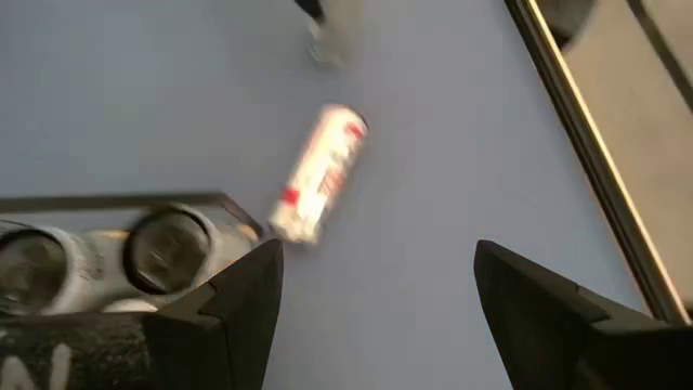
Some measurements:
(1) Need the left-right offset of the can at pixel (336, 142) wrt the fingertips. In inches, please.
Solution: 1.1 inches to the left
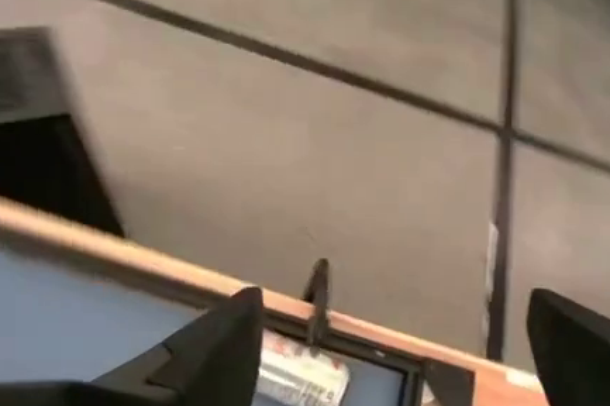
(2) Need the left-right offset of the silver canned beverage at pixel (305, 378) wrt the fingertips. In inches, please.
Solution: 2.4 inches to the left
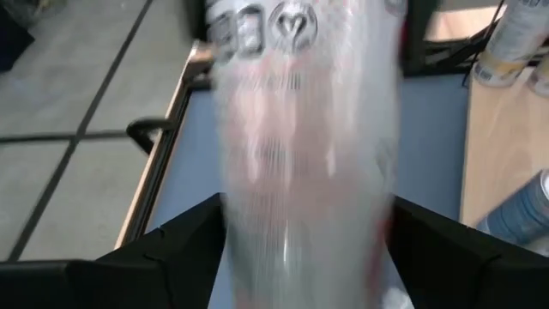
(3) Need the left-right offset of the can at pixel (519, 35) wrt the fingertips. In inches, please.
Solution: 11.9 inches to the right
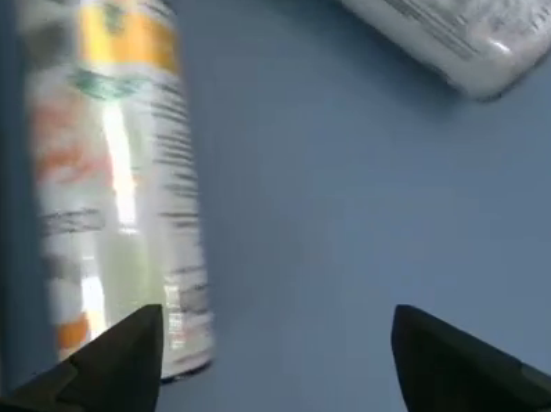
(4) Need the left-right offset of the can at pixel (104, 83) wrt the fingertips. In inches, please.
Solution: 2.2 inches to the left
